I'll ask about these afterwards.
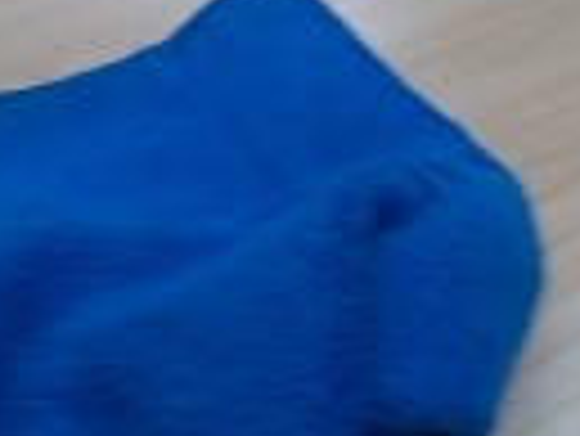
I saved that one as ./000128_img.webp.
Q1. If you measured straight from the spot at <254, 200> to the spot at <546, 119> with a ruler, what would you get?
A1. 3.0 inches

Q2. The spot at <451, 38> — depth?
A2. 9.8 inches

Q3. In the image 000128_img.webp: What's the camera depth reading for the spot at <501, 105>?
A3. 9.1 inches

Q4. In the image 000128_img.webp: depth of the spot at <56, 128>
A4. 8.5 inches

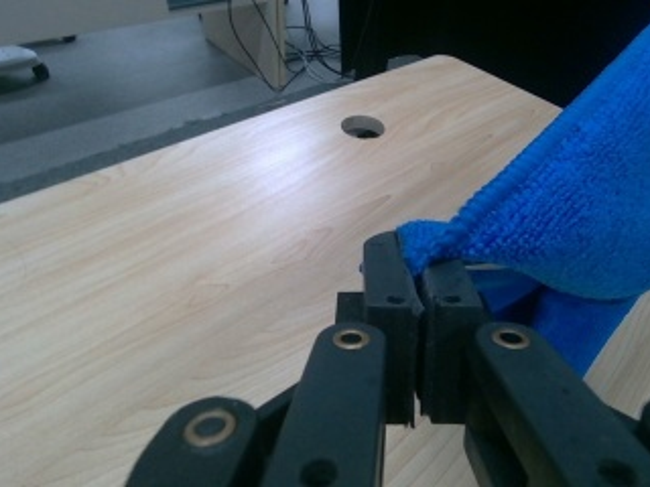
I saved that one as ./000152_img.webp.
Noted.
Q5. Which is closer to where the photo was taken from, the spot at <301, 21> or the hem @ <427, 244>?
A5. The hem @ <427, 244>

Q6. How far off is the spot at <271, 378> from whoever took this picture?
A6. 11.1 inches

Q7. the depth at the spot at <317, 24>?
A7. 81.5 inches

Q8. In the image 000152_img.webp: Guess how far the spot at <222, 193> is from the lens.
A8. 15.8 inches

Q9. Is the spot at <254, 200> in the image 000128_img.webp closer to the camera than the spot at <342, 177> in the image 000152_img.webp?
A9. Yep

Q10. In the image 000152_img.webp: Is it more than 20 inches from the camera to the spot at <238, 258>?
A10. Nope

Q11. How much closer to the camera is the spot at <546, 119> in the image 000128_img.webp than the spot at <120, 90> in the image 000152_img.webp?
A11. 56.1 inches

